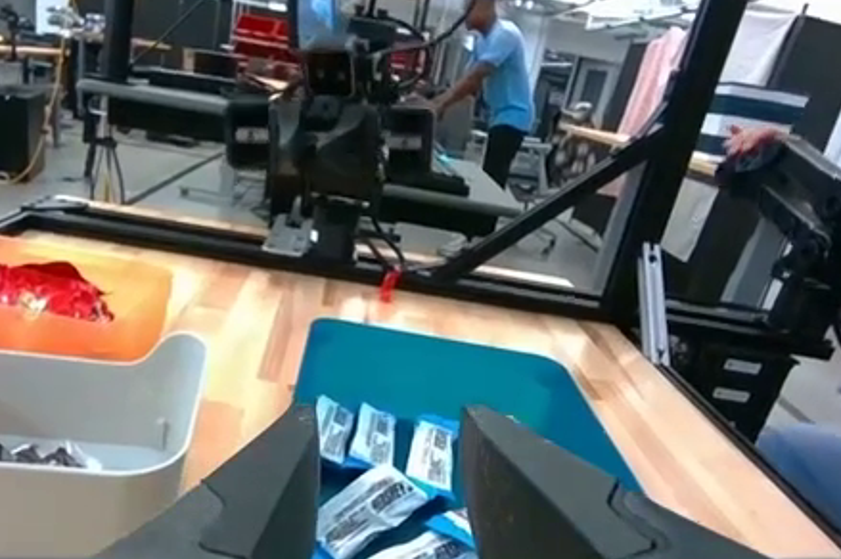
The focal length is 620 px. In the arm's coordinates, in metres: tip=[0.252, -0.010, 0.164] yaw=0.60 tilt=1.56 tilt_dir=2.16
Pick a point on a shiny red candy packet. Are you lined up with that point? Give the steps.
Shiny red candy packet: at (46, 288)
Where the gripper would land if lowered vertically: below the picture
Gap right in the picture: about -0.197 m
Gap up in the picture: about 0.321 m
Picture right, in the arm's axes = (cos(yaw), sin(yaw)) = (cos(0.60), sin(0.60)) = (0.825, 0.565)
Picture up, in the arm's axes = (-sin(yaw), cos(yaw)) = (-0.565, 0.825)
Move = gap right * picture right + gap up * picture up = -0.197 * (0.825, 0.565) + 0.321 * (-0.565, 0.825) = (-0.344, 0.154) m
Goal = tip + move = (0.252, -0.010) + (-0.344, 0.154) = (-0.092, 0.144) m
Length of the move = sqrt((-0.344)^2 + 0.154^2) = 0.377 m
Lined up (within 0.02 m)? 0.377 >= 0.02, so no
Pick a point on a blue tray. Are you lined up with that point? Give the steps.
Blue tray: at (416, 374)
Where the gripper would land if lowered vertically: below the picture
Gap right in the picture: about 0.074 m
Gap up in the picture: about 0.320 m
Picture right, in the arm's axes = (cos(yaw), sin(yaw)) = (cos(0.60), sin(0.60)) = (0.825, 0.565)
Picture up, in the arm's axes = (-sin(yaw), cos(yaw)) = (-0.565, 0.825)
Move = gap right * picture right + gap up * picture up = 0.074 * (0.825, 0.565) + 0.320 * (-0.565, 0.825) = (-0.120, 0.306) m
Goal = tip + move = (0.252, -0.010) + (-0.120, 0.306) = (0.132, 0.296) m
Length of the move = sqrt((-0.120)^2 + 0.306^2) = 0.329 m
Lined up (within 0.02 m)? 0.329 >= 0.02, so no
